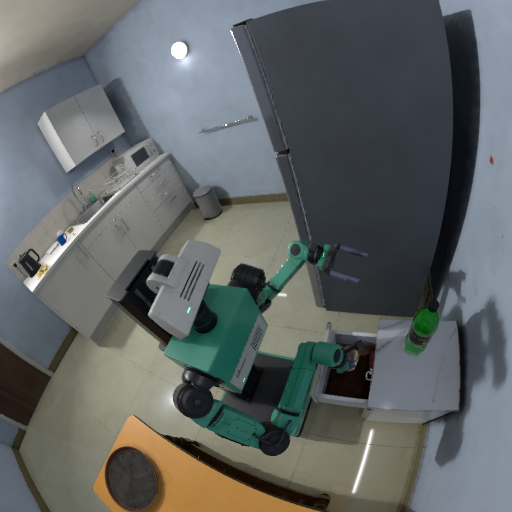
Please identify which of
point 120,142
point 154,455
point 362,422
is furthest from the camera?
point 120,142

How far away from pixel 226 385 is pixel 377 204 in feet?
2.73

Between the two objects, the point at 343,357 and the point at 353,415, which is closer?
the point at 343,357

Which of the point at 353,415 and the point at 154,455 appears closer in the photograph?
the point at 154,455

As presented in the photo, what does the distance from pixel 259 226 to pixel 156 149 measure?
1680 millimetres

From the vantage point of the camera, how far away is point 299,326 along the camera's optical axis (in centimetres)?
157.2

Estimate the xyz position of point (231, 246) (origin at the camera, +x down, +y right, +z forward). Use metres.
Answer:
(-0.095, -0.246, 2.430)

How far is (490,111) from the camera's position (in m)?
0.39

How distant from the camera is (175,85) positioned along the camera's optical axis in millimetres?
2002

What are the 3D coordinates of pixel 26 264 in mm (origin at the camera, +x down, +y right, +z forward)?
(79, -2139, 1549)

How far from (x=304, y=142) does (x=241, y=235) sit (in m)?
1.75

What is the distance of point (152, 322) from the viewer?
0.58 m

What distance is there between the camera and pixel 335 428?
1.03 meters

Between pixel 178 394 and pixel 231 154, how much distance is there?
2.46 meters

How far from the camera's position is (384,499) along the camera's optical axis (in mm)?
639

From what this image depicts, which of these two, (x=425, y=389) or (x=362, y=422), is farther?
(x=362, y=422)

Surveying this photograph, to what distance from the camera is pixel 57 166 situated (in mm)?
1942

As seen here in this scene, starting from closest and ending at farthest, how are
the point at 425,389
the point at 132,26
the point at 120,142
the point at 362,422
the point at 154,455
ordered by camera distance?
the point at 425,389, the point at 154,455, the point at 362,422, the point at 132,26, the point at 120,142

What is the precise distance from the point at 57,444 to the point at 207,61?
12.774ft

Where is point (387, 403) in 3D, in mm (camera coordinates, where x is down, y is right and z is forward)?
(513, 457, 651)

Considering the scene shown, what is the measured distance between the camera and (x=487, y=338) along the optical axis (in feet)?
1.58

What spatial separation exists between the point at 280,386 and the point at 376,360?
525 mm

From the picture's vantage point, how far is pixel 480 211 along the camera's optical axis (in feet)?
1.95
